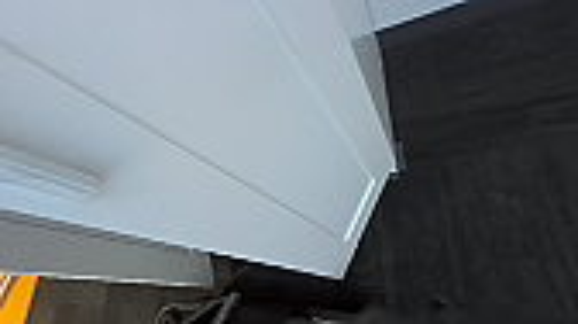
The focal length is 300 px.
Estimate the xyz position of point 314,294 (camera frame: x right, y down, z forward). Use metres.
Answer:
(0.112, 0.424, 0.979)

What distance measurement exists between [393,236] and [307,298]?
1.130 ft

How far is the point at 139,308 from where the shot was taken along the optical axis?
1.271 meters

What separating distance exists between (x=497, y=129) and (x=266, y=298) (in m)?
0.919

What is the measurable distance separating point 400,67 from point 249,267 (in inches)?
36.91

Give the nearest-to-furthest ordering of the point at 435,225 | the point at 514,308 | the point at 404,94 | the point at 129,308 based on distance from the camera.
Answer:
the point at 514,308 → the point at 435,225 → the point at 404,94 → the point at 129,308

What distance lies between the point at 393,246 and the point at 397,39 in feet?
2.565

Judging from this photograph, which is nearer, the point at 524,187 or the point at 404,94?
the point at 524,187

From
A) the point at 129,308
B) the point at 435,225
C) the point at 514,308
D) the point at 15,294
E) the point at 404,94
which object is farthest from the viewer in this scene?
the point at 15,294

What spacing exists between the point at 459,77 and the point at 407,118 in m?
0.213

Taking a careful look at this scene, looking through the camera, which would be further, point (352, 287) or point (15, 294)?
point (15, 294)

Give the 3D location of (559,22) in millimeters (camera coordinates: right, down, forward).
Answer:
(864, -441, 924)

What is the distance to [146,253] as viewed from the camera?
103.1cm

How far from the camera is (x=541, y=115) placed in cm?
86.0

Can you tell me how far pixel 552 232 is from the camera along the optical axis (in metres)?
0.760

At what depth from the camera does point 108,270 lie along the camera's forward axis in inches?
36.11

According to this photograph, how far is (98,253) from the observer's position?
36.11 inches

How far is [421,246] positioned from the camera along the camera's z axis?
35.00 inches

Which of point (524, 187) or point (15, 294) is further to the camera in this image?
point (15, 294)

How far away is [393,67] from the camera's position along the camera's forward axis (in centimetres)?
113.6

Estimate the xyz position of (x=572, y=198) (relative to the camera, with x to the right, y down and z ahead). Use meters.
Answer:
(0.751, 0.086, 0.765)

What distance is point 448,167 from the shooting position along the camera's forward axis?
0.927 metres

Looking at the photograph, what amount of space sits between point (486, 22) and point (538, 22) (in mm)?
141
